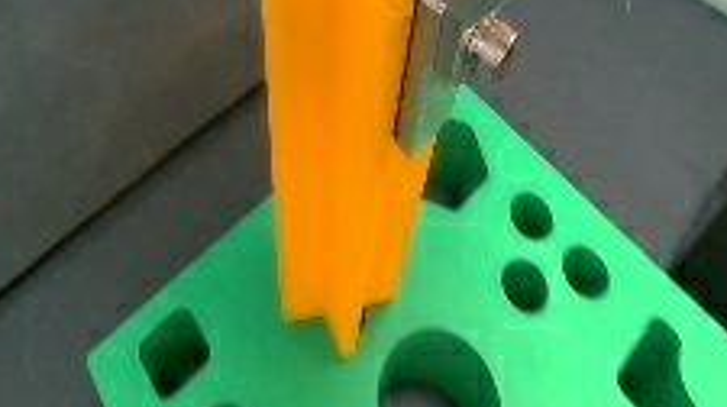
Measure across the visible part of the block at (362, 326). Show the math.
Real size ~ 27.1 cm
Edge pixels: (124, 326), (715, 326)
Size in pixels = 715 - 124 = 591 px
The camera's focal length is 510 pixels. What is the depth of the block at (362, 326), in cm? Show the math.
Depth = focal length * real size / size in pixels = 510 * 27.1 / 591 = 23.4 cm
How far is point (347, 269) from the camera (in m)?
0.18
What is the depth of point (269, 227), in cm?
25.8
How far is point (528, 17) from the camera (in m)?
0.41
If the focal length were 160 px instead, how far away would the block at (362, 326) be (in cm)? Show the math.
Depth = focal length * real size / size in pixels = 160 * 27.1 / 591 = 7.3 cm
